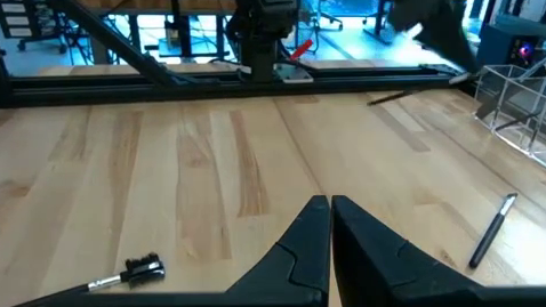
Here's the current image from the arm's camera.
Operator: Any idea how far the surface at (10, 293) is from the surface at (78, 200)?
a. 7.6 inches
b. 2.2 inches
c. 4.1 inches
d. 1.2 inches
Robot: c.
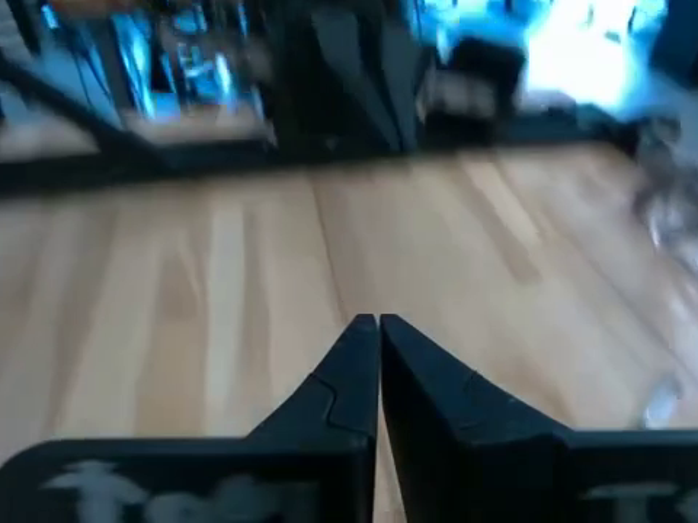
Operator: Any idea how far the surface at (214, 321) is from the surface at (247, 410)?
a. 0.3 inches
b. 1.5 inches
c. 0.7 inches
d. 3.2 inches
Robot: d.
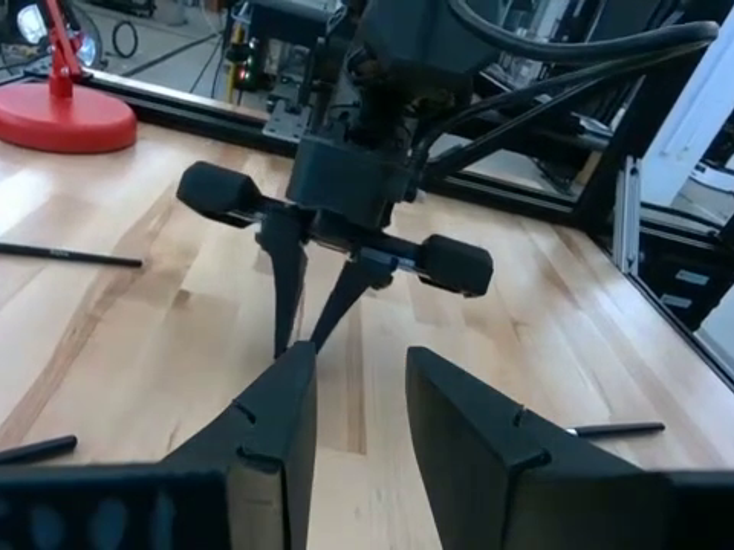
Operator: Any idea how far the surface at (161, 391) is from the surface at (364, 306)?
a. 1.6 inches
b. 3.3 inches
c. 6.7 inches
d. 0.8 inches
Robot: c.
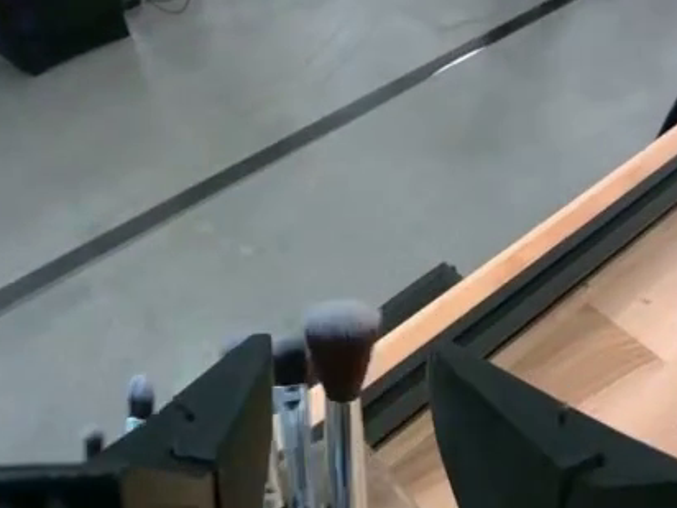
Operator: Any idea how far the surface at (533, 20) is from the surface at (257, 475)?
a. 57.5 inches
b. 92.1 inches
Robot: b.
